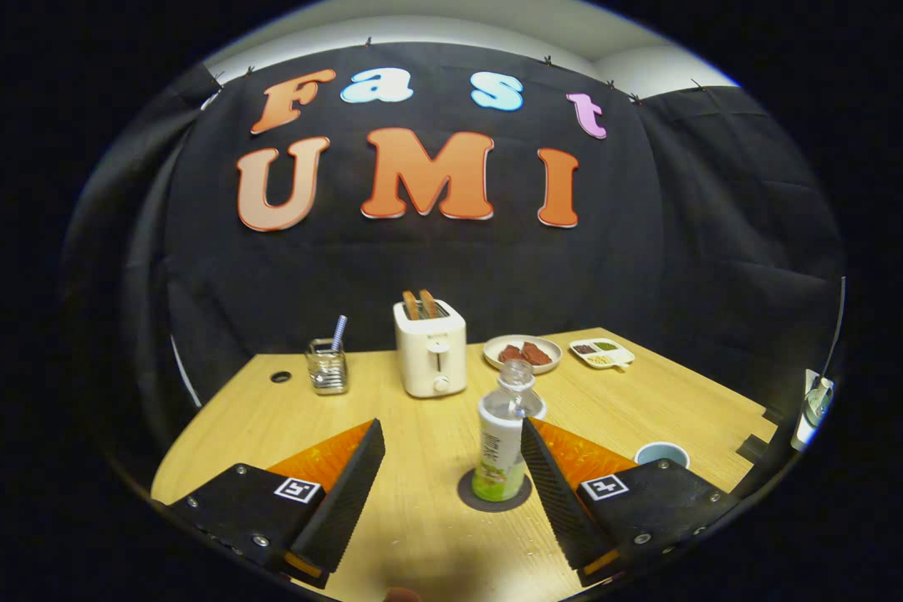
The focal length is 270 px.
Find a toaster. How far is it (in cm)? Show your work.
Position in the image: (430, 337)
Opposite edges: (398, 351), (465, 344)
Size in pixels = √((465 - 398)² + (351 - 344)²) = 67 px
Physical size ≈ 12.4 cm
Depth = focal length · physical size / size in pixels = 270 · 12.4 / 67 = 50.0 cm
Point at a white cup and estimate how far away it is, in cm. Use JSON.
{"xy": [660, 450], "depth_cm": 22.9}
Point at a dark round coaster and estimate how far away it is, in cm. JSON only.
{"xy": [489, 507], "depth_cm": 25.6}
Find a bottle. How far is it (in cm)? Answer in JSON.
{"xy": [511, 402], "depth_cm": 20.3}
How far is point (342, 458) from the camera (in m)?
0.09
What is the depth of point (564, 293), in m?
0.87
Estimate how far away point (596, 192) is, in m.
0.82
